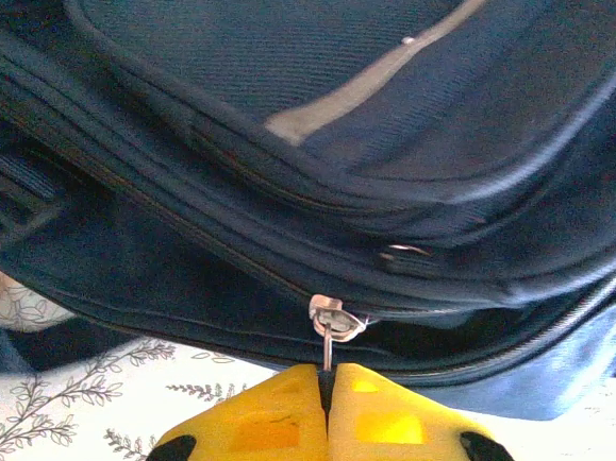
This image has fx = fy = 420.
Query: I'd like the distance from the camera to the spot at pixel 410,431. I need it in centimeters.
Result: Approximately 6.7 centimeters
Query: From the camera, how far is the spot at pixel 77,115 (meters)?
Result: Approximately 0.106 meters
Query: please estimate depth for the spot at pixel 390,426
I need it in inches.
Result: Approximately 2.7 inches
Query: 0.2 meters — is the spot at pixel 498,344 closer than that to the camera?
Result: Yep
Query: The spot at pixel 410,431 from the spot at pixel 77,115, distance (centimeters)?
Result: Approximately 10.5 centimeters
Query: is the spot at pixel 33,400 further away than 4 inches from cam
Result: Yep
